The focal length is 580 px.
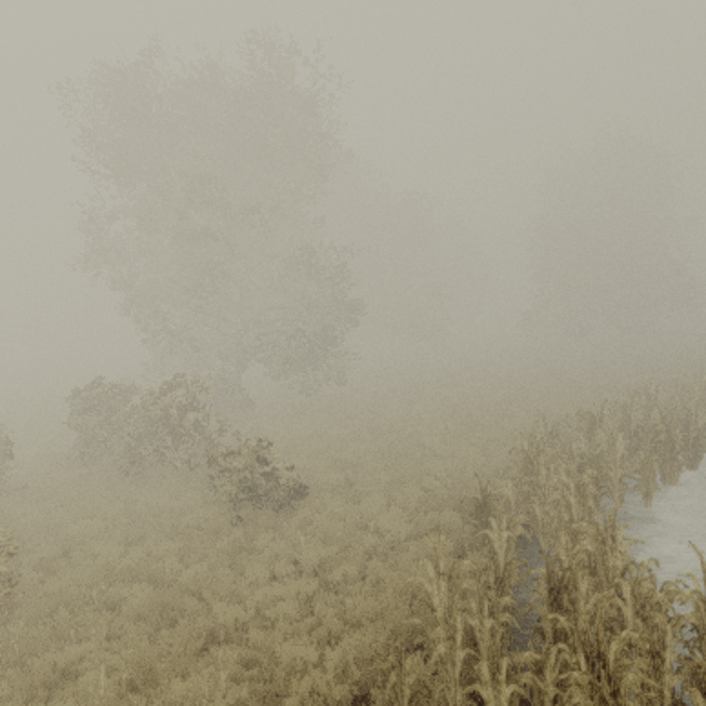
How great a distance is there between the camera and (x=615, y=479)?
13.5 m

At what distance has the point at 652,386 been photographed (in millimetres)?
19872

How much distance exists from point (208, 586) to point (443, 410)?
14285 millimetres

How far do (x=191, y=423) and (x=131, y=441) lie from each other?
1924 millimetres

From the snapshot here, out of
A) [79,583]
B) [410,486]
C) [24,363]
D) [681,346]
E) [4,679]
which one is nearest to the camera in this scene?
[4,679]

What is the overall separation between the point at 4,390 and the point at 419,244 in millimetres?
32234

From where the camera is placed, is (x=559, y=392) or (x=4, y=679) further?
(x=559, y=392)

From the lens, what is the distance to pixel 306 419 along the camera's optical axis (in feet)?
81.0

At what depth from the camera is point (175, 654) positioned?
28.5ft

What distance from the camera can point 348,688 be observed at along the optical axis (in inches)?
311

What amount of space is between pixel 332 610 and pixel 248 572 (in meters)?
2.08

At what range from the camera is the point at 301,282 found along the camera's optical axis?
91.4 ft

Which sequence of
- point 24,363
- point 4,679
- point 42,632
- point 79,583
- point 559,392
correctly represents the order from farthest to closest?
1. point 24,363
2. point 559,392
3. point 79,583
4. point 42,632
5. point 4,679

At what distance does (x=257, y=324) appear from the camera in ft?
93.0

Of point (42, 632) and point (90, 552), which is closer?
point (42, 632)

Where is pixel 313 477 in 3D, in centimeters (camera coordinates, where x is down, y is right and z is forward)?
(327, -96, 1656)

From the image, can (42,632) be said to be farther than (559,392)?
No

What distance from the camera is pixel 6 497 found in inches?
701
